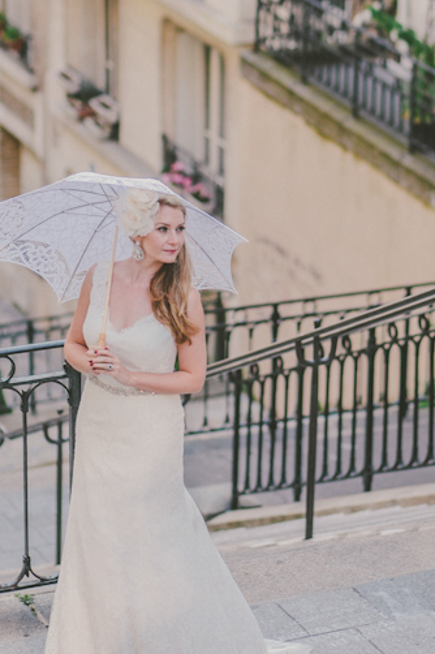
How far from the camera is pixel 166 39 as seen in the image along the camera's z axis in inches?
728

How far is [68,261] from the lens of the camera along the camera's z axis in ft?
19.2

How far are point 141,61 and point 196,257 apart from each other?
530 inches

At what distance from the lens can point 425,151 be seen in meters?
14.0

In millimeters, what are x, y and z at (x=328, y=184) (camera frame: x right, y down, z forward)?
(1024, -1311, 15408)

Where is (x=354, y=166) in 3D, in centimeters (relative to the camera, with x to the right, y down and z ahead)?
(122, -142, 1483)

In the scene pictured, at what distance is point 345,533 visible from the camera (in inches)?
309

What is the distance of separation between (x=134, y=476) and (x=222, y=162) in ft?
41.4

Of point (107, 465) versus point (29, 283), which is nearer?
point (107, 465)

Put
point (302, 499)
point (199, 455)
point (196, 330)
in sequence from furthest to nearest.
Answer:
point (199, 455) → point (302, 499) → point (196, 330)

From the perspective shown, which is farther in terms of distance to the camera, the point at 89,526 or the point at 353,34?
the point at 353,34

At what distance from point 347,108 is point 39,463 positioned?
13.7 feet

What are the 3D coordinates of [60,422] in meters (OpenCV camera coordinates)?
(-0.86, 0.52, 9.18)

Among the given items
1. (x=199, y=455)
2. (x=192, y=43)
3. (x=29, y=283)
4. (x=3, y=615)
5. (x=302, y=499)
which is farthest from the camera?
(x=29, y=283)

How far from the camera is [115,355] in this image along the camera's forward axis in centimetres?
563

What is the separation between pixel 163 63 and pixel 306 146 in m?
3.42

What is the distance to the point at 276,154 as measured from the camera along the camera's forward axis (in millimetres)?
16356

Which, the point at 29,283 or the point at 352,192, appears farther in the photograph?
the point at 29,283

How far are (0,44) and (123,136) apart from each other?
3.61 m

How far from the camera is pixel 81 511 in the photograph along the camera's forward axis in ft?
19.2

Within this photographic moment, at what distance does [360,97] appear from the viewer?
50.3ft

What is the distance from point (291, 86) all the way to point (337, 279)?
6.11ft

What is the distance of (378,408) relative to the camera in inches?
512
